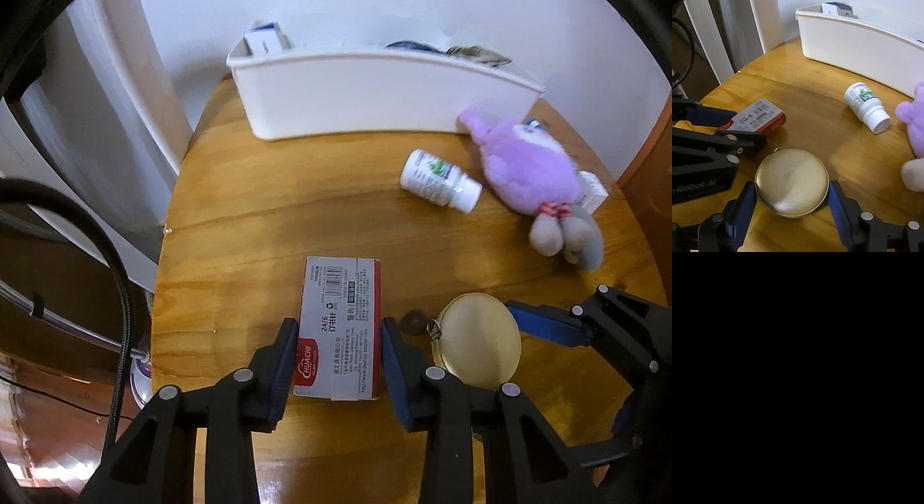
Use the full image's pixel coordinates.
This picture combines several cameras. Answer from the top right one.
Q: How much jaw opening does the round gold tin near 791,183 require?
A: The round gold tin near 791,183: about 56 mm.
